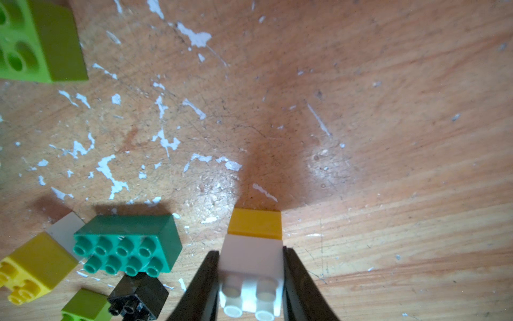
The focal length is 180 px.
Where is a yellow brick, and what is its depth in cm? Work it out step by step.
Pixel: (255, 223)
Opposite edges: (230, 220), (281, 226)
Span in the image = sqrt((281 - 230)^2 + (226 - 220)^2) = 51 px
Actual span ≈ 3.1 cm
Depth = focal length * actual span / span in the image = 180 * 3.1 / 51 = 10.9 cm
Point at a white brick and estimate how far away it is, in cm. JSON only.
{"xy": [251, 261], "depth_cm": 8.5}
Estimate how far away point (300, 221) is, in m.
0.118
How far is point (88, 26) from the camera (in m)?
0.091
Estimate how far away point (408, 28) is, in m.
0.076
